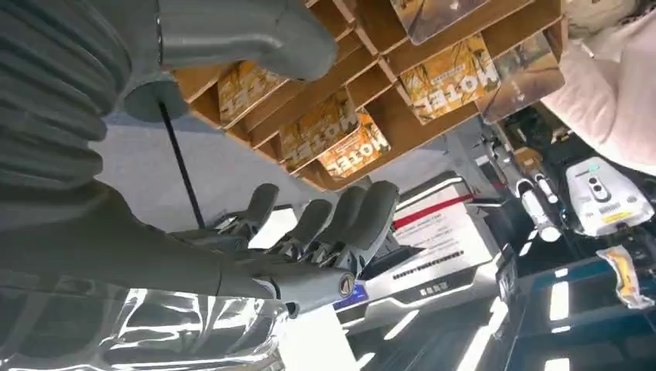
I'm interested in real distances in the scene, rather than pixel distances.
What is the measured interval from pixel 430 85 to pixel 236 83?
0.12 m

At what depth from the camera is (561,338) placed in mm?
3424

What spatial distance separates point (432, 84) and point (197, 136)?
188.1cm

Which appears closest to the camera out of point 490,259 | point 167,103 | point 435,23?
point 435,23

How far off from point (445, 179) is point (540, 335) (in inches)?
123.79

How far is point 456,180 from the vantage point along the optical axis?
19.877 feet

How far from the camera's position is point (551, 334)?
137.82 inches

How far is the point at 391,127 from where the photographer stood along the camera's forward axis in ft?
0.90

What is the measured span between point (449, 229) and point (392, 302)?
2.01 metres

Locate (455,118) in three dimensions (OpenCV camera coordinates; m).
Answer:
(0.095, -0.052, 0.250)

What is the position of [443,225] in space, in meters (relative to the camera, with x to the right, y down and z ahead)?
(2.279, 0.732, 6.626)

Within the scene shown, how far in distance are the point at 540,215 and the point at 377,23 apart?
1.93 m

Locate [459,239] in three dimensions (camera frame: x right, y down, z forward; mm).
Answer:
(2549, 994, 6524)

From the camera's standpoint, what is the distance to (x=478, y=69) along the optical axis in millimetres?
216

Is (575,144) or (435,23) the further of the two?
(575,144)

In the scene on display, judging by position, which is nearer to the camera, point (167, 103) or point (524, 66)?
point (524, 66)

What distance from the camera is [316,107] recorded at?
22.0 cm

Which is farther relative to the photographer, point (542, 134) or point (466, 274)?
point (466, 274)

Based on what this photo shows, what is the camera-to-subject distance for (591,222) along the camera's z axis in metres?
1.61

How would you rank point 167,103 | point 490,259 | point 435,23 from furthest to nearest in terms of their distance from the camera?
point 490,259, point 167,103, point 435,23

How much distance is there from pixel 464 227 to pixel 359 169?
6742mm

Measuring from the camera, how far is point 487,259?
631.1cm

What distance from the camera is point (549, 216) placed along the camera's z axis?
1.75 meters
